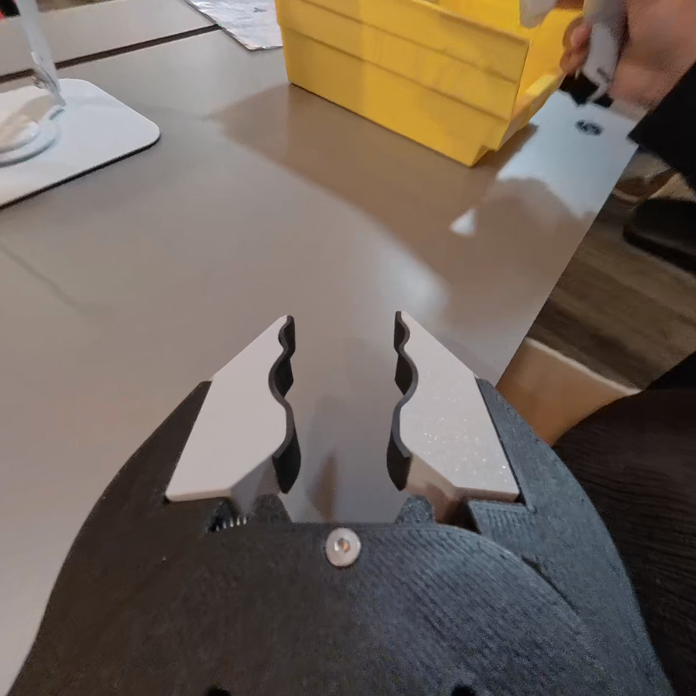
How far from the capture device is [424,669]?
3.8 centimetres

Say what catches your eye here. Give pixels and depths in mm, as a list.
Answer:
- bare grey table (188, 263): 222 mm
- cardboard box (557, 388): 292 mm

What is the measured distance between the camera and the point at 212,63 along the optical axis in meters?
0.39

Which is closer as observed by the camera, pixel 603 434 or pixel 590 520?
pixel 590 520

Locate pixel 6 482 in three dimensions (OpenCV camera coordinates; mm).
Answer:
(-170, 67, 145)

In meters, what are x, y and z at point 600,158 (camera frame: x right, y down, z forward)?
(0.305, -0.228, 0.352)

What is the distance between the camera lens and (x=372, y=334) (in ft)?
0.68

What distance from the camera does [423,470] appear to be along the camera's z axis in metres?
0.07

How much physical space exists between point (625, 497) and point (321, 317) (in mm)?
216

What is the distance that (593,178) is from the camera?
1.081ft

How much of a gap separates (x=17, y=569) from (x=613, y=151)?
63.3cm

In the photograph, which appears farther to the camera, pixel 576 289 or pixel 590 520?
pixel 576 289

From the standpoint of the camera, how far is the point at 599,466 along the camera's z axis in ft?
0.65

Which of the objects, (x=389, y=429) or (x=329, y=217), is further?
(x=329, y=217)

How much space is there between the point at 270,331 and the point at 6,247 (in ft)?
0.82

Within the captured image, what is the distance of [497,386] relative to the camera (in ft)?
0.94

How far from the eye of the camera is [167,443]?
0.07 meters

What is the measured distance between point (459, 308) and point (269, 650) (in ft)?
0.72
